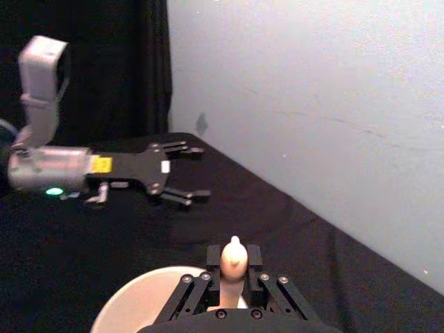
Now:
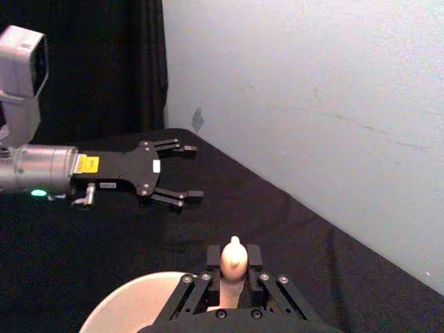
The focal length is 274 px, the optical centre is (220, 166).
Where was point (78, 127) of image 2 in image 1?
[84, 131]
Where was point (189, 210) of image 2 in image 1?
[196, 209]
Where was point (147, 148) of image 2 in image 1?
[156, 150]
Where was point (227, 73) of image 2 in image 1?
[231, 79]
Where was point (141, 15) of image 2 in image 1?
[147, 22]
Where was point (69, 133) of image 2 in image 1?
[76, 136]
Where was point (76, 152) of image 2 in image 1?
[90, 153]
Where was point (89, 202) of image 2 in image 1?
[102, 200]
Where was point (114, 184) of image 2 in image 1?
[125, 184]
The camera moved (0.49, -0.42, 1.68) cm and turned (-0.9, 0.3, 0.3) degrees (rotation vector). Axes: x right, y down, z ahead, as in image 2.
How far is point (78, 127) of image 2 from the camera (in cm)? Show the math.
Same point in image 1: (84, 131)
Lens distortion: small
Without the rotation = (84, 131) rotated by (0.9, -0.3, -0.3) degrees = (82, 127)
Disparity in x = 82 - 78 = 4 px, too small to triangulate
Estimated depth: about 86.6 cm
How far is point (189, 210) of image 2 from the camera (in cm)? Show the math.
Same point in image 1: (196, 209)
Lens distortion: small
Without the rotation = (196, 209) rotated by (0.9, -0.3, -0.3) degrees = (195, 205)
Disparity in x = 195 - 189 = 6 px, too small to triangulate
Estimated depth: about 47.8 cm
